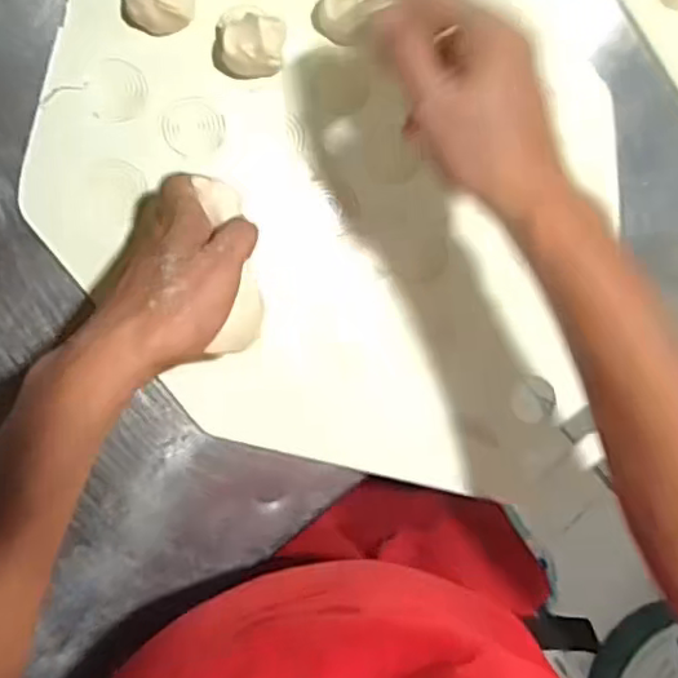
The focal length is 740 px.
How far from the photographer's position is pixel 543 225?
35.8 cm

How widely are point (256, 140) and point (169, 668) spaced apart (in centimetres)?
33.3

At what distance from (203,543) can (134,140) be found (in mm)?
296

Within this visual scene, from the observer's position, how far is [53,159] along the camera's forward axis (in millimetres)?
502

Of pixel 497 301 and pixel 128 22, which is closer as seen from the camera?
pixel 128 22

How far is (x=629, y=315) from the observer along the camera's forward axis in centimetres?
35.2

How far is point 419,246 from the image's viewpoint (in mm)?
550

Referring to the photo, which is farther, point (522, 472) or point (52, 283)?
point (522, 472)

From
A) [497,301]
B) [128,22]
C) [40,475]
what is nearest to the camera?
[40,475]

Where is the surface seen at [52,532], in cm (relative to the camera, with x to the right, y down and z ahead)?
(-12.7, 8.4, 34.6)

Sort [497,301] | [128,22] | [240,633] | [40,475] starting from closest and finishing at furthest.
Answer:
[40,475] → [240,633] → [128,22] → [497,301]

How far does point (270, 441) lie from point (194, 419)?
0.191ft

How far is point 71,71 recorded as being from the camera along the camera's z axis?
1.627 ft

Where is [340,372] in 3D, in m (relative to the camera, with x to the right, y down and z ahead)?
(0.001, 0.022, 0.565)

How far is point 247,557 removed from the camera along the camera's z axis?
569 millimetres

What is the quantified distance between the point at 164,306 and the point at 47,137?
0.210 metres

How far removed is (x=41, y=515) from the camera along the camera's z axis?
13.43 inches

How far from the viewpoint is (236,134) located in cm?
52.2

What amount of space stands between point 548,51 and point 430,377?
274mm

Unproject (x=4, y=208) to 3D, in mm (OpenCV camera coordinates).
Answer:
(-229, -91, 504)

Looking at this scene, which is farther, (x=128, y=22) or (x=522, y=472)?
(x=522, y=472)

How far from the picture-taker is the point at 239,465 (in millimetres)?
558

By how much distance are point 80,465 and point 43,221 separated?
220 millimetres
